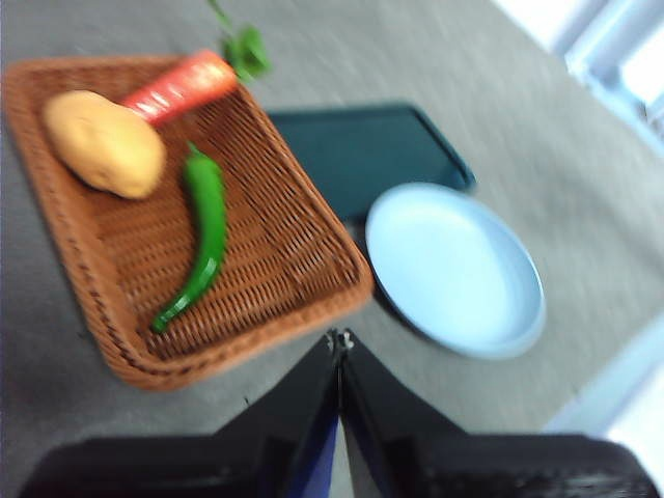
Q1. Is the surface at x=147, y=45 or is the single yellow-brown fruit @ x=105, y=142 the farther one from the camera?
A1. the surface at x=147, y=45

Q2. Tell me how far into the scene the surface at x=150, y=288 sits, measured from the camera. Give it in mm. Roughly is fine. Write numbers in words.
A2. three hundred fifty-eight millimetres

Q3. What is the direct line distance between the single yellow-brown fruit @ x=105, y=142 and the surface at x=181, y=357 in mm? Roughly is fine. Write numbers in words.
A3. one hundred sixty-seven millimetres

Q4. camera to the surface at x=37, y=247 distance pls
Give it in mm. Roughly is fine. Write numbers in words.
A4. three hundred fifty-four millimetres

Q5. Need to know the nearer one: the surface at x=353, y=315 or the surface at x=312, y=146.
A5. the surface at x=353, y=315

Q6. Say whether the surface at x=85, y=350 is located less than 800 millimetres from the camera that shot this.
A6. yep

